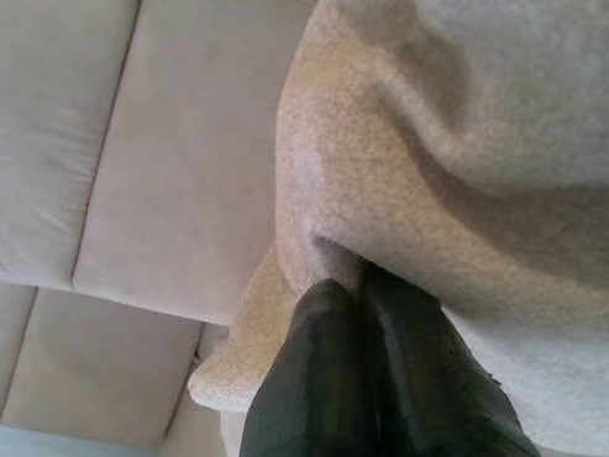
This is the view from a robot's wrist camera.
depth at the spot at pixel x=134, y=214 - 82.0 centimetres
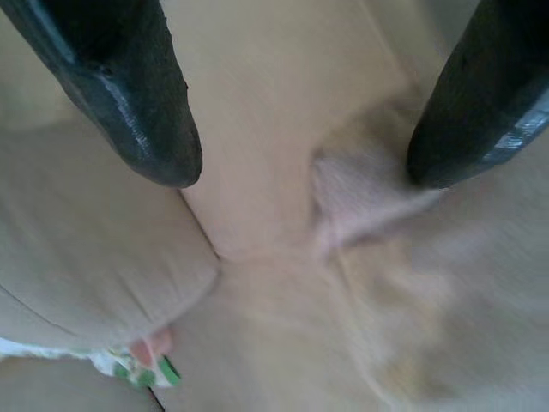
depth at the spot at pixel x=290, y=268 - 30.5 centimetres
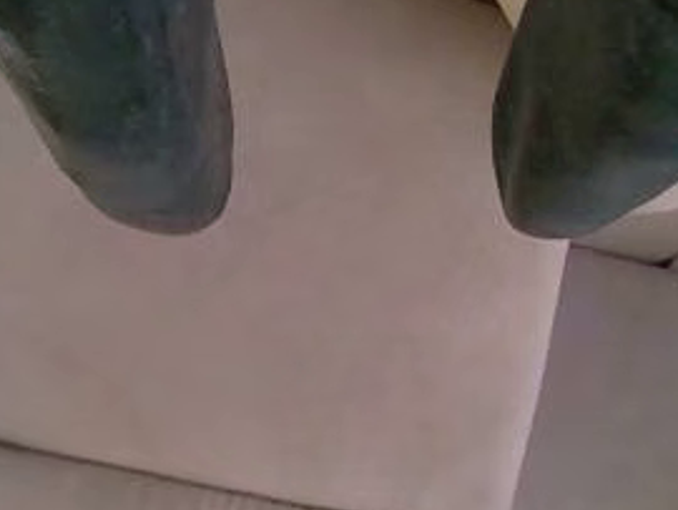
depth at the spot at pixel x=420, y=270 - 75.1 centimetres
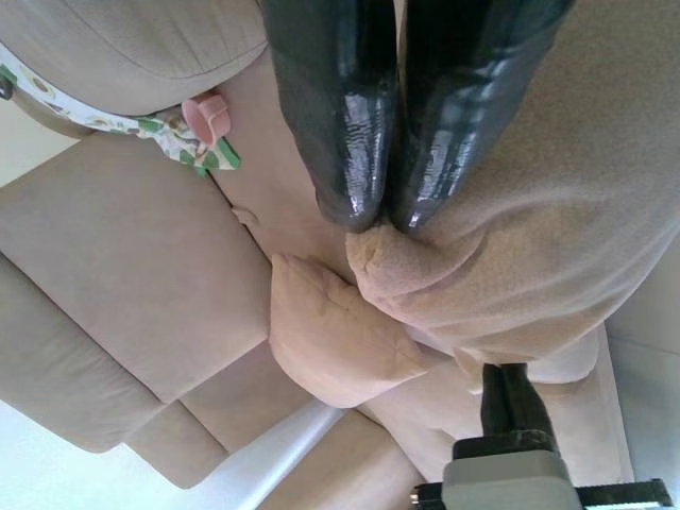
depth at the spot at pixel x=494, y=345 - 19.5 centimetres
